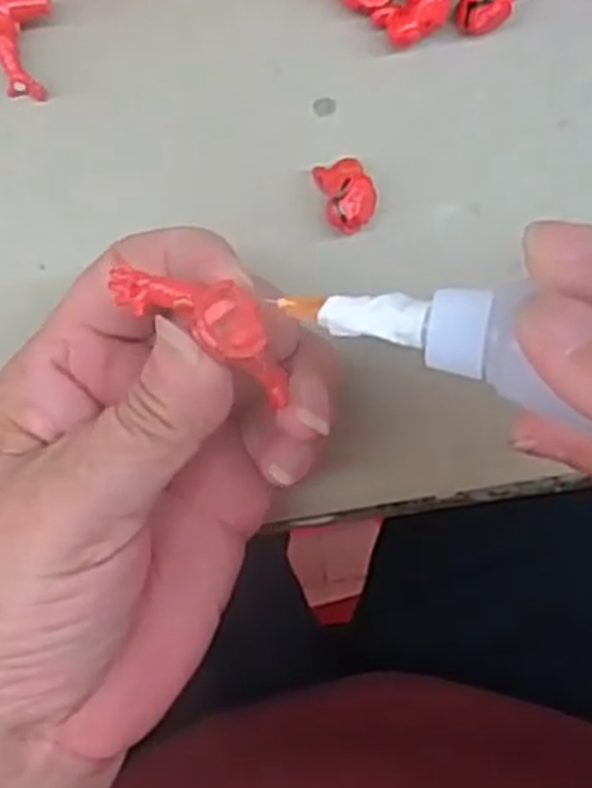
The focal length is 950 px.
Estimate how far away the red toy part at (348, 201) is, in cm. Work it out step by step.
Edge pixels: (335, 161), (359, 232)
Actual size ≈ 2.1 cm
Apparent size = sqrt((359 - 335)^2 + (232 - 161)^2) = 75 px
Depth = focal length * actual size / apparent size = 950 * 2.1 / 75 = 26.6 cm
